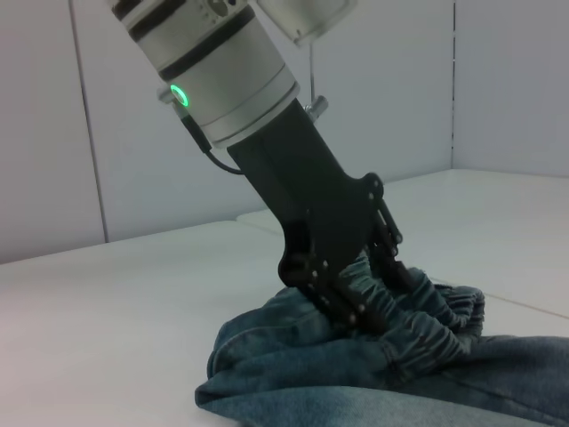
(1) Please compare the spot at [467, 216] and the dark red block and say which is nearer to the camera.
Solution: Not in this picture
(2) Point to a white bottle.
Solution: Can't see any white bottle
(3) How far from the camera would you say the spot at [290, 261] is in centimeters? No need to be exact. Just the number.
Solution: 34
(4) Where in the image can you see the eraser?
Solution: Not in view
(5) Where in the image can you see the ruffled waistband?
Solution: [428, 328]
